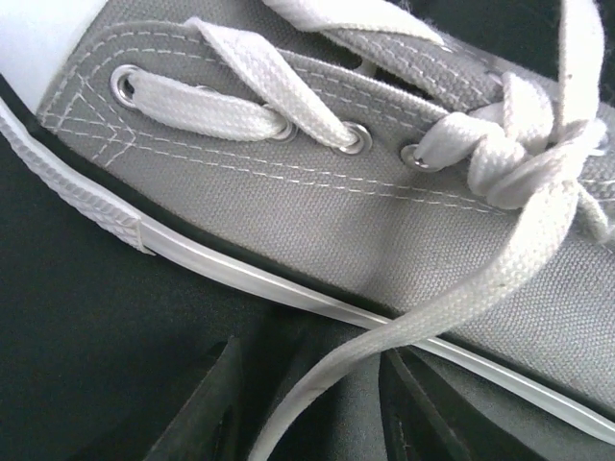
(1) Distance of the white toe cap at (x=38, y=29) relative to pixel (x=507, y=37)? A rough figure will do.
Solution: Close to 172 mm.
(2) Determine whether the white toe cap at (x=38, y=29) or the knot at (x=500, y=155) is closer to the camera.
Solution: The knot is nearer.
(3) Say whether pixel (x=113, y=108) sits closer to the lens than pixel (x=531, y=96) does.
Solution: no
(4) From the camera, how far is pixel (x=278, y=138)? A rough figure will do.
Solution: Around 86 mm.
